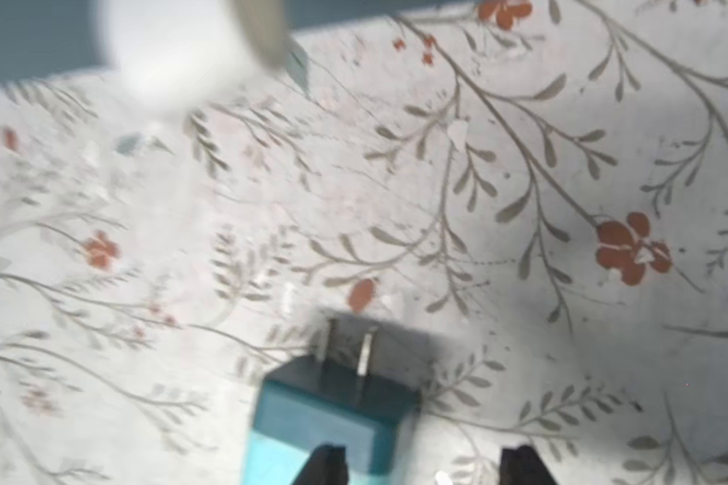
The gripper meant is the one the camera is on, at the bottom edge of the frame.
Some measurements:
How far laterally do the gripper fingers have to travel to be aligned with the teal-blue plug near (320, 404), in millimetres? left by 30 millimetres
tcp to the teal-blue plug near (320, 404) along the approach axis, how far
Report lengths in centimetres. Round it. 3 centimetres
